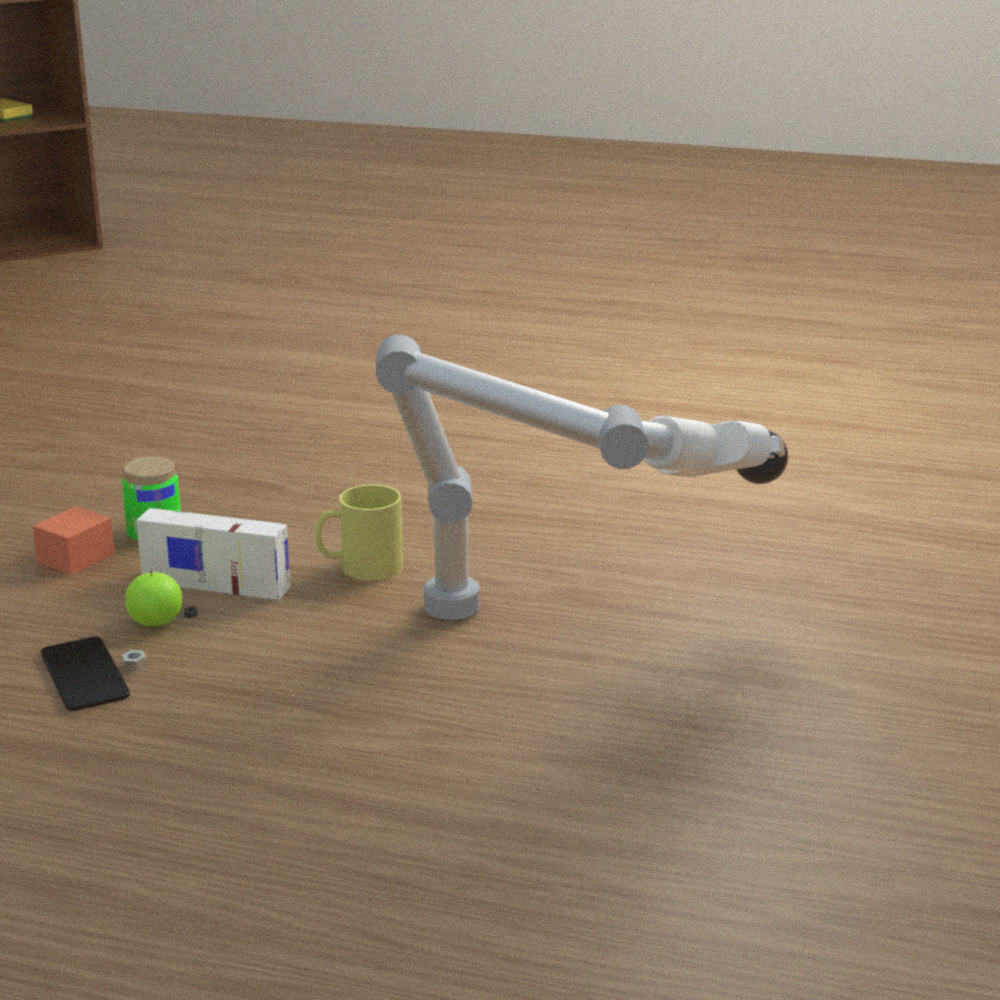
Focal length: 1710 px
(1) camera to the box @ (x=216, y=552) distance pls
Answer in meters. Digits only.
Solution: 2.21
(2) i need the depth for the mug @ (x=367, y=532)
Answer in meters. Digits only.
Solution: 2.23
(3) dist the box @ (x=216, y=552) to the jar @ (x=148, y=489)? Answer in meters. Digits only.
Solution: 0.19
